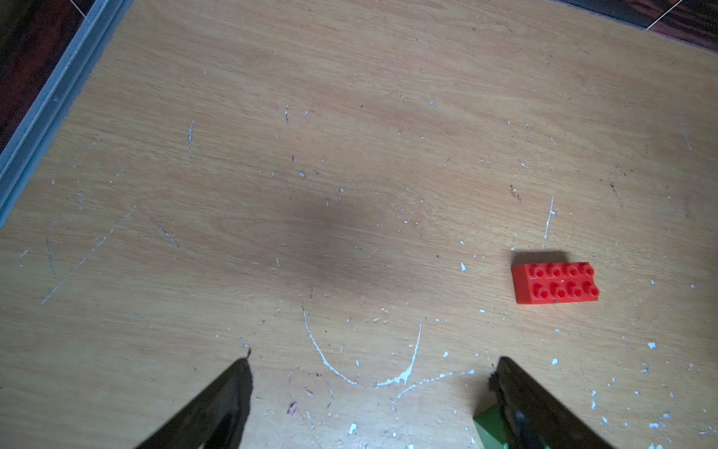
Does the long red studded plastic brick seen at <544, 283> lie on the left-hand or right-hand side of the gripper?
right
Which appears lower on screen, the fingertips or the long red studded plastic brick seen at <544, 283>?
the fingertips
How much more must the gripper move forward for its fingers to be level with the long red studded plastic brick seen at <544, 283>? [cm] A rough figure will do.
11 cm
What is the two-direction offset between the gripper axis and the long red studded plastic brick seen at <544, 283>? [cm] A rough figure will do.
15 cm to the right, 5 cm down
